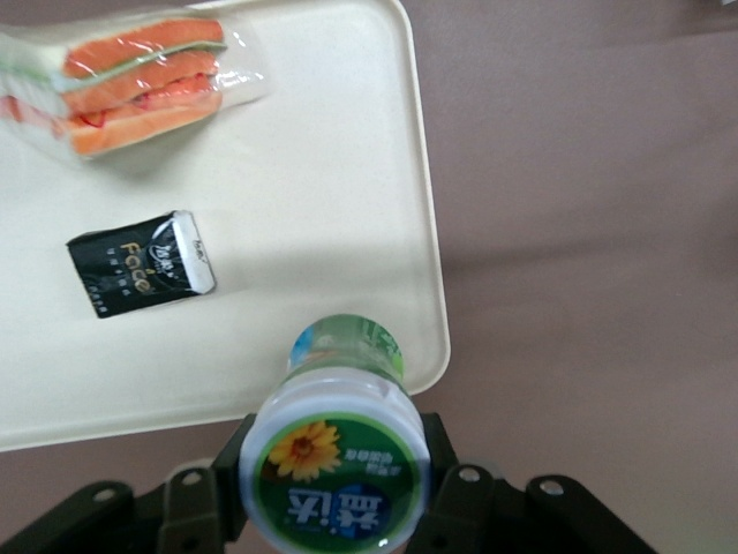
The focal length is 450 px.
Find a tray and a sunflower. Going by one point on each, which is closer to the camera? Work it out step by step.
Tray: pixel (303, 184), depth ≈ 28.9 cm
Sunflower: pixel (308, 450), depth ≈ 11.7 cm
Compare the depths: 11.7 < 28.9
Answer: sunflower
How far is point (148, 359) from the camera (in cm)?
32.0
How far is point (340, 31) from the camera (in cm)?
26.7
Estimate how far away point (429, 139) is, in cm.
28.4
